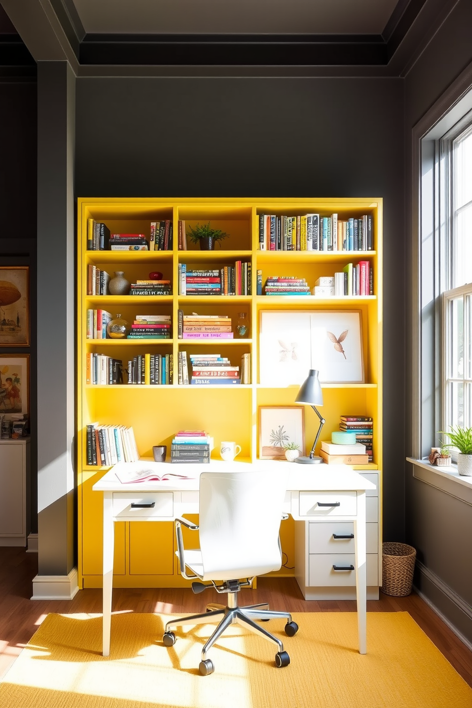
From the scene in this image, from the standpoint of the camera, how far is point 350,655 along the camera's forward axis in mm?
2361

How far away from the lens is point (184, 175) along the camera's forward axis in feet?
10.9

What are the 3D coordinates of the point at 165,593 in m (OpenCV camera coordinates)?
(-0.43, 1.45, 3.03)

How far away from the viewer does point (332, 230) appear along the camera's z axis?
311 cm

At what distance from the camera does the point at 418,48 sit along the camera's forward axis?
9.91 ft

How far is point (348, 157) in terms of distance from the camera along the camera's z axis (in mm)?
3350

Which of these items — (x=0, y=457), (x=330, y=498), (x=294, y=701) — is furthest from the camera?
(x=0, y=457)

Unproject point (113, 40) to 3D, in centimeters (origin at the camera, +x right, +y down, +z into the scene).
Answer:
(-81, -207, 329)

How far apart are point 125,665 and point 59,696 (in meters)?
0.31

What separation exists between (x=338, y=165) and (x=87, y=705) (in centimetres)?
326

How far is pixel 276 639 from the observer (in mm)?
2281

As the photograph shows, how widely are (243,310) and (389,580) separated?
1899 millimetres

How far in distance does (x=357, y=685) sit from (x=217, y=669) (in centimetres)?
62

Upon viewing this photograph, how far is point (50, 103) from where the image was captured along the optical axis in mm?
3064

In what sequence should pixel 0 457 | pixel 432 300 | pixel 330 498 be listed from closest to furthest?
1. pixel 330 498
2. pixel 432 300
3. pixel 0 457

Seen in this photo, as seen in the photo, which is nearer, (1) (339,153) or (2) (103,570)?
(2) (103,570)

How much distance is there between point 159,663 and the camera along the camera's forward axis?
231 centimetres

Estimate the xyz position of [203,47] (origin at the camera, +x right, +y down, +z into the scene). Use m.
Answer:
(-0.21, -2.02, 3.29)

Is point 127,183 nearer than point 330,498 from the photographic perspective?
No

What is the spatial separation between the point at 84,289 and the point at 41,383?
626mm

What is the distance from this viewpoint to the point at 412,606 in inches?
113

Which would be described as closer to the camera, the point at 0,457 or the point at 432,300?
the point at 432,300

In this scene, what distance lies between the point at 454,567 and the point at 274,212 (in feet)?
7.57
